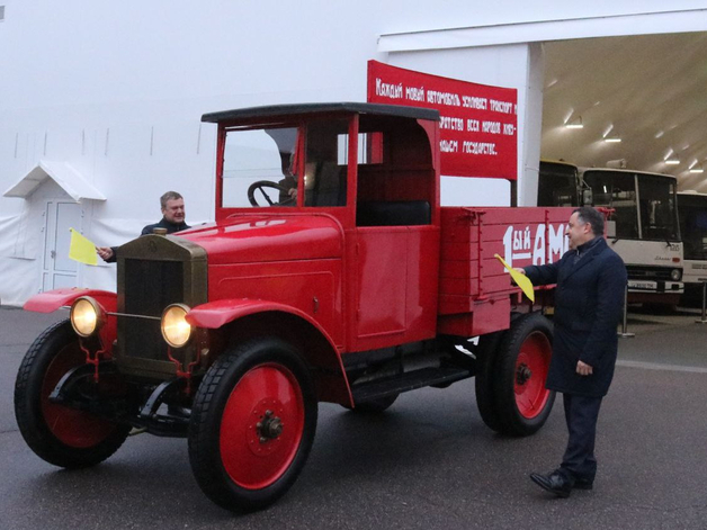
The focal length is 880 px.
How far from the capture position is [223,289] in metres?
4.62

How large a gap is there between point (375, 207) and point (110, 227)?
9.03m

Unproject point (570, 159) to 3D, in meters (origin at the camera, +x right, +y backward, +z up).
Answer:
(4.51, -18.32, 2.20)

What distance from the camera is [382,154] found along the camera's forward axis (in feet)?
19.6

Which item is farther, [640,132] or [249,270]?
[640,132]

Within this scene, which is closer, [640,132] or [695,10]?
[695,10]

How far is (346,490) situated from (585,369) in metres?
1.47

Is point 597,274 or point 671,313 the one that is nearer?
point 597,274

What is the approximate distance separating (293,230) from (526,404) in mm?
2442

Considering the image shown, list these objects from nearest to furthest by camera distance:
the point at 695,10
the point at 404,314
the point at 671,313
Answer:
1. the point at 404,314
2. the point at 695,10
3. the point at 671,313

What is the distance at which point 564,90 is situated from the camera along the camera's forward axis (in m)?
13.5

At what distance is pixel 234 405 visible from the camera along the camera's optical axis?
14.2ft

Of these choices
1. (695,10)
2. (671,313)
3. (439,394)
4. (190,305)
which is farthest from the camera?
(671,313)

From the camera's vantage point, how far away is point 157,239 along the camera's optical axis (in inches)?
184

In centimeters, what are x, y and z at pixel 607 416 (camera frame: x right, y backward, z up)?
(199, -688, -119)

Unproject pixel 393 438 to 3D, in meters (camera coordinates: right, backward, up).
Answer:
(0.28, -6.10, -1.20)

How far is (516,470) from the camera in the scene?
532cm

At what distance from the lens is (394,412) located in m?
6.93

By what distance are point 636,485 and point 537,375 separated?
1.62 meters

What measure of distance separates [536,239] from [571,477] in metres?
2.20

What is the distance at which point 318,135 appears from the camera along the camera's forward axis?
212 inches

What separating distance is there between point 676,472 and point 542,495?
41.5 inches

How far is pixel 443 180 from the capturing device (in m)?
10.8
